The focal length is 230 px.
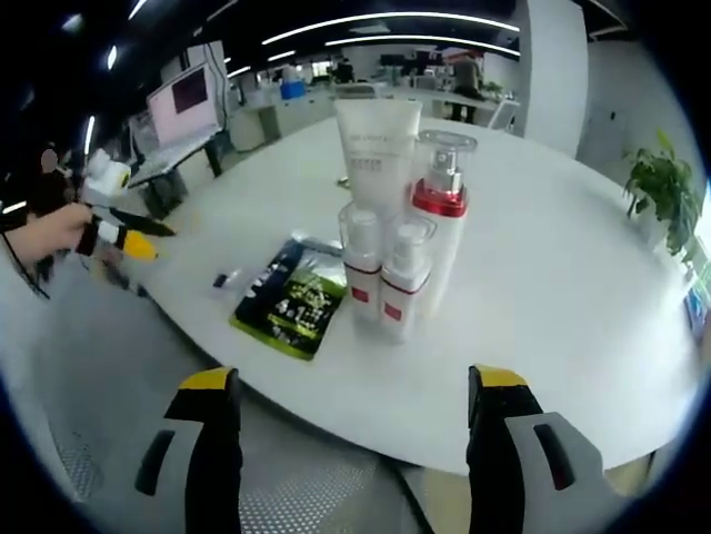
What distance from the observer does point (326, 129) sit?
81.7 cm

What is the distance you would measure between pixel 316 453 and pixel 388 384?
8.9 centimetres

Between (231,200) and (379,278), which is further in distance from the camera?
(231,200)

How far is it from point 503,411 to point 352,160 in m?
0.171

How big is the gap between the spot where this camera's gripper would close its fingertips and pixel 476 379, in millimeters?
60

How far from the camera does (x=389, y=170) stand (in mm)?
150

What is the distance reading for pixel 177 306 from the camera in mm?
261

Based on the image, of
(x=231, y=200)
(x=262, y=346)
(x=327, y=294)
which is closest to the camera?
(x=262, y=346)

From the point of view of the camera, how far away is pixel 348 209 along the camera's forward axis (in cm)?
15.4

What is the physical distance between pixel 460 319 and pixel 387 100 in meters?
0.206

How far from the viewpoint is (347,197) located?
1.320ft

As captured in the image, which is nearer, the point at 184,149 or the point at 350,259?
the point at 350,259

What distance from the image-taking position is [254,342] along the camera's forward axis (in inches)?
8.75

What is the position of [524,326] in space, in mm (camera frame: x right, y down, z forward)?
(187, 64, 199)

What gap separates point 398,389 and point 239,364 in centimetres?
15.5

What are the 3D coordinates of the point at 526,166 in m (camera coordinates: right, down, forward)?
(0.511, -0.298, 0.505)

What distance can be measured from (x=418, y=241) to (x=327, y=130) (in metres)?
0.851

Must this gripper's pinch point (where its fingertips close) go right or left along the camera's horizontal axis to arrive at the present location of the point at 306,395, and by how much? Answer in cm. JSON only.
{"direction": "left", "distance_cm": 5.2}

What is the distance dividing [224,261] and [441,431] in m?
0.342

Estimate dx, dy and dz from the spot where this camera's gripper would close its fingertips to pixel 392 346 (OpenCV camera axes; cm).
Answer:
(2.6, 1.8, 8.1)

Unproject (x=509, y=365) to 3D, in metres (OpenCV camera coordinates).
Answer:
(0.151, 0.094, 0.175)

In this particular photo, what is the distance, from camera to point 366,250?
0.508ft

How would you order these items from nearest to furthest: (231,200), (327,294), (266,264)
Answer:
(327,294) < (266,264) < (231,200)

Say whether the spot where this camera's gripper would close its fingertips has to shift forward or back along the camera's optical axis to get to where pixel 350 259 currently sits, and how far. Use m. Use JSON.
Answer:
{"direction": "forward", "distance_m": 0.038}

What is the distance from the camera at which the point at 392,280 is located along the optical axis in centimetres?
15.2

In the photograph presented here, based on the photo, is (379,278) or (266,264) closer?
(379,278)

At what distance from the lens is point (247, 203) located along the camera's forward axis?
1.433ft
